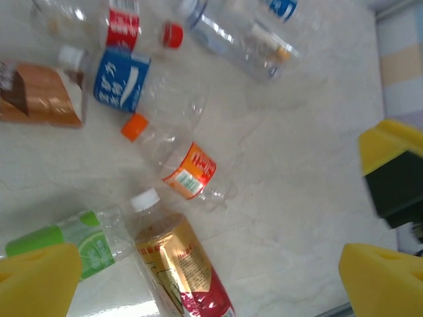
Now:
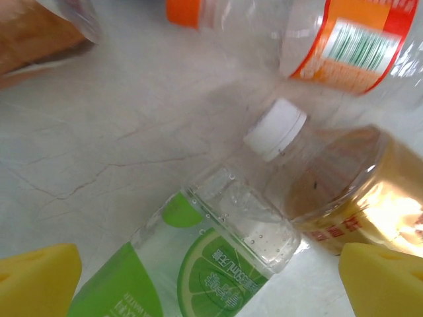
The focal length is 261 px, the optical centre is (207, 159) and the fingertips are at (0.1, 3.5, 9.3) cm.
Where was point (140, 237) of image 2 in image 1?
[64, 224]
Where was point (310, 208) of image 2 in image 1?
[144, 237]
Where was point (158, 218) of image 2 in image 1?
[77, 218]
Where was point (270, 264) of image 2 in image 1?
[118, 254]
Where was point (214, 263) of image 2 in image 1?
[95, 245]
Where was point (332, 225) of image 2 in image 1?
[150, 247]
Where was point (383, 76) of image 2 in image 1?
[194, 196]
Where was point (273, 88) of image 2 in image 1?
[153, 179]
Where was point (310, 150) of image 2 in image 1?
[155, 214]
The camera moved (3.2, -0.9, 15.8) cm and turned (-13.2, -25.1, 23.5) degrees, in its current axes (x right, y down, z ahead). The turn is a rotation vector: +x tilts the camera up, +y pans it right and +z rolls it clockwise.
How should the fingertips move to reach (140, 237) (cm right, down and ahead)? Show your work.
Same point in image 1: (64, 224)
Lens distortion: small
Without the rotation = (64, 224) rotated by (13.2, 25.1, -23.5) degrees = (211, 182)
Parallax in x = 211 - 140 = 71 px
Pixels from centre = 211 - 207 = 4 px
Depth = (focal length × move right - pixels from centre × move ahead) / parallax = (261 × 3.2 - 4 × 15.8) / 71 = (835.2 - 63.2) / 71 = 772 / 71 = 10.9 cm
Right of the camera = (x - centre x) × depth / focal length = (140 - 207) × 10.9 / 261 = -2.8 cm
Down from the camera = (y - centre y) × depth / focal length = (237 - 159) × 10.9 / 261 = 3.3 cm
From the fingertips = (right, down, depth) - fingertips = (-2.8, 3.3, 10.9) - (0.1, 3.5, 9.3) = (-2.9, -0.2, 1.6) cm
Would closing now pinch that exact spot? no
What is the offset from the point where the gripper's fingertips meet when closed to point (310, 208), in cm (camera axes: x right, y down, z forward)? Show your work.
Same point in image 1: (144, 237)
Lens distortion: small
Without the rotation = (144, 237) rotated by (13.2, 25.1, -23.5) degrees = (281, 171)
Parallax in y = 171 - 208 = -37 px
Pixels from centre = 171 - 159 = 12 px
Depth = (focal length × move down - pixels from centre × move ahead) / parallax = (261 × (-0.9) - 12 × 15.8) / (-37) = (-234.9 - 189.6) / (-37) = -424.5 / (-37) = 11.5 cm
Right of the camera = (x - centre x) × depth / focal length = (310 - 207) × 11.5 / 261 = 4.5 cm
Down from the camera = (y - centre y) × depth / focal length = (208 - 159) × 11.5 / 261 = 2.2 cm
From the fingertips = (right, down, depth) - fingertips = (4.5, 2.2, 11.5) - (0.1, 3.5, 9.3) = (4.4, -1.3, 2.2) cm
Would closing now pinch that exact spot? no
